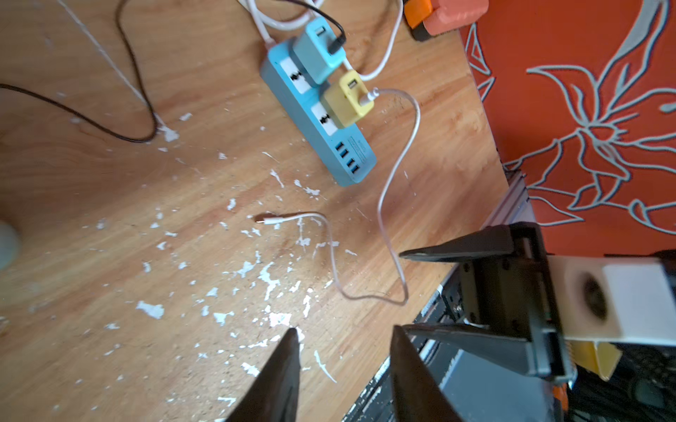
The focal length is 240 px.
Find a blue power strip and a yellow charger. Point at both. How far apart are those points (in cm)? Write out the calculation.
Blue power strip: pixel (341, 147), depth ≈ 27.1 cm
Yellow charger: pixel (341, 97), depth ≈ 23.3 cm
Difference in the image plane ≈ 3.7 cm
Depth difference = 27.1 - 23.3 = 3.8 cm
Total distance = √(difference in the image plane² + depth difference²) = √(3.7² + 3.8²) = 5.3 cm
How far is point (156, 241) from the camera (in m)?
0.200
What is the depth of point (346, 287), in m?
0.298
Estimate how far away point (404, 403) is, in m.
0.070
